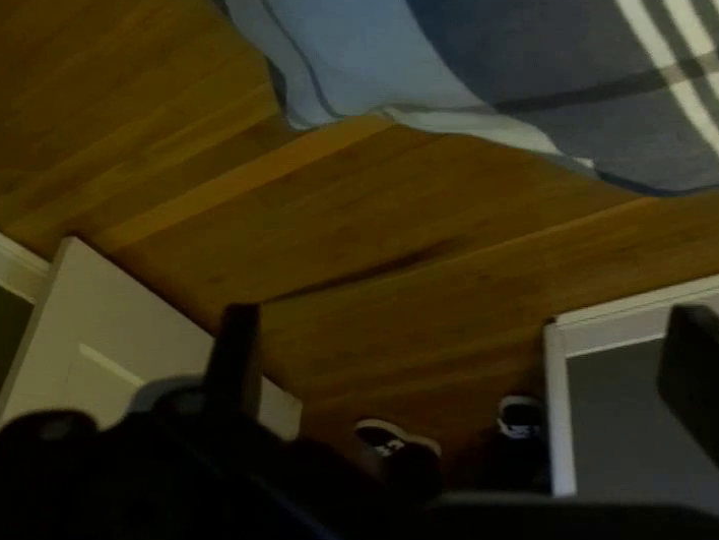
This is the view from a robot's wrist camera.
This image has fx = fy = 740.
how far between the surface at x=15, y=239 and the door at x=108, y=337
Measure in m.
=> 0.32
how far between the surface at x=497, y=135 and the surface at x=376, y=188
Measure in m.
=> 1.11
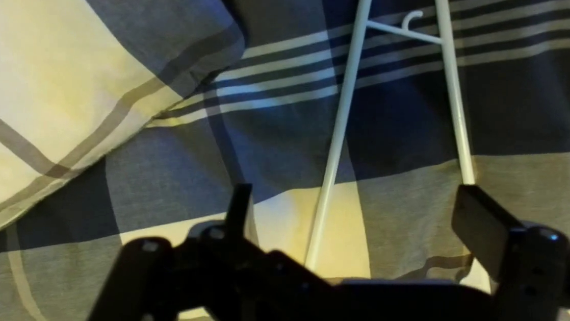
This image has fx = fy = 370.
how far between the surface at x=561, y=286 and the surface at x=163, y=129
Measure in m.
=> 0.21
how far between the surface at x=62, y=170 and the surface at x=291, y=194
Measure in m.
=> 0.13
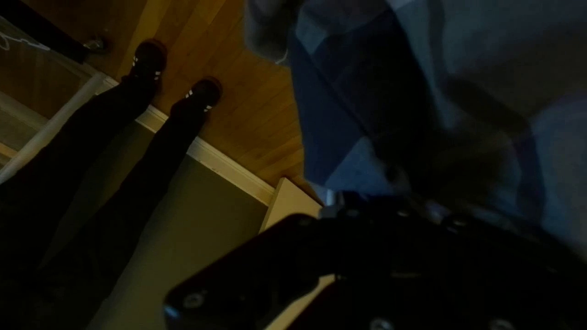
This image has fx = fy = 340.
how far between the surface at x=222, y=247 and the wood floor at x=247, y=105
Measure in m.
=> 0.70
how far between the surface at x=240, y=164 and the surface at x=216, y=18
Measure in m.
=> 0.84
